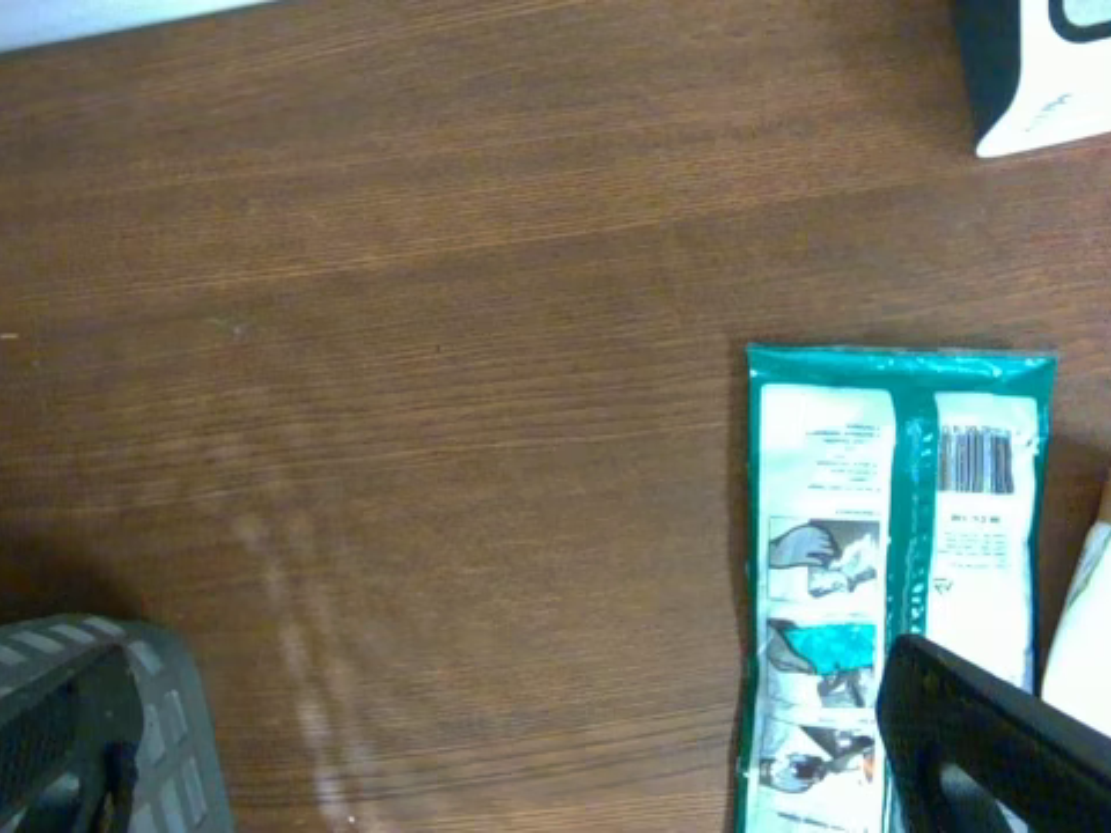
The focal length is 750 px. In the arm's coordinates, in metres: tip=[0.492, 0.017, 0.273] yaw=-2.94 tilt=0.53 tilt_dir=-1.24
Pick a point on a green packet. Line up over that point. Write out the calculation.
Green packet: at (899, 436)
Going straight down, the gripper lands at: (552, 523)
Error right in the picture ≈ 0.160 m
Error up in the picture ≈ 0.044 m
Picture right, in the arm's axes = (cos(yaw), sin(yaw)) = (cos(-2.94), sin(-2.94)) = (-0.980, -0.200)
Picture up, in the arm's axes = (-sin(yaw), cos(yaw)) = (0.200, -0.980)
Move = error right * picture right + error up * picture up = 0.160 * (-0.980, -0.200) + 0.044 * (0.200, -0.980) = (-0.148, -0.075) m
Goal = tip + move = (0.492, 0.017) + (-0.148, -0.075) = (0.344, -0.058) m
Length of the move = sqrt((-0.148)^2 + (-0.075)^2) = 0.166 m
Lined up already (within 0.02 m)? 0.166 >= 0.02, so no
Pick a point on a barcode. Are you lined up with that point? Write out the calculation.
Barcode: at (970, 447)
Going straight down, the gripper lands at: (552, 523)
Error right in the picture ≈ 0.193 m
Error up in the picture ≈ 0.039 m
Picture right, in the arm's axes = (cos(yaw), sin(yaw)) = (cos(-2.94), sin(-2.94)) = (-0.980, -0.200)
Picture up, in the arm's axes = (-sin(yaw), cos(yaw)) = (0.200, -0.980)
Move = error right * picture right + error up * picture up = 0.193 * (-0.980, -0.200) + 0.039 * (0.200, -0.980) = (-0.181, -0.077) m
Goal = tip + move = (0.492, 0.017) + (-0.181, -0.077) = (0.311, -0.060) m
Length of the move = sqrt((-0.181)^2 + (-0.077)^2) = 0.197 m
Lined up (within 0.02 m)? 0.197 >= 0.02, so no
